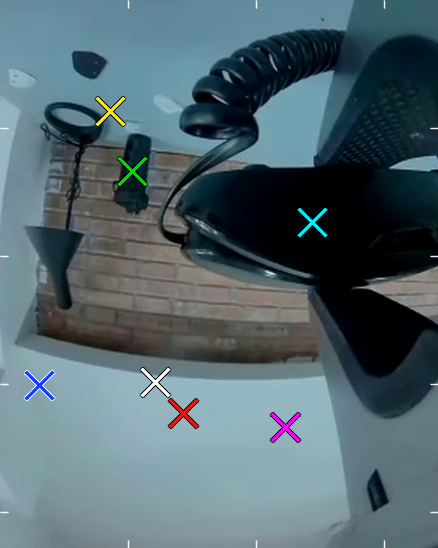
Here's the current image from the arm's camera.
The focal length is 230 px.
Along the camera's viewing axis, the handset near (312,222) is 0.076 metres out.
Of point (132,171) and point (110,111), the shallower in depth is point (110,111).
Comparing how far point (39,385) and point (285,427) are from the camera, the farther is point (285,427).
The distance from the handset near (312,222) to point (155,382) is 0.671 metres.
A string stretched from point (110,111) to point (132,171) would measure 0.158 metres.
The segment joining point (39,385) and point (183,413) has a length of 0.453 metres.
